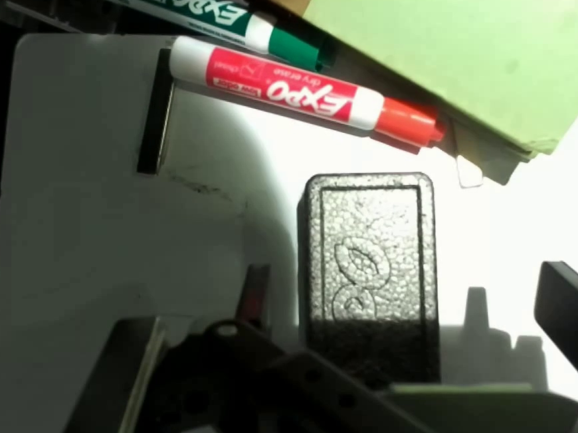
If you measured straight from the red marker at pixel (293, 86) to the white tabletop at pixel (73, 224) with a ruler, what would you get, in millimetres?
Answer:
about 123 mm
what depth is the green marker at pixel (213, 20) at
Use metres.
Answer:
about 0.20 m
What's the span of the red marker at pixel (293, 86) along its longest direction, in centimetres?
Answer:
about 12 cm
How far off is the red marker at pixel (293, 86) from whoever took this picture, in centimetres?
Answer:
about 20 cm
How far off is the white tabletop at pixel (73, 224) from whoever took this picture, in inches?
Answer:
about 9 in
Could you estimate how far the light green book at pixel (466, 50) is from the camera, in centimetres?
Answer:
about 18 cm
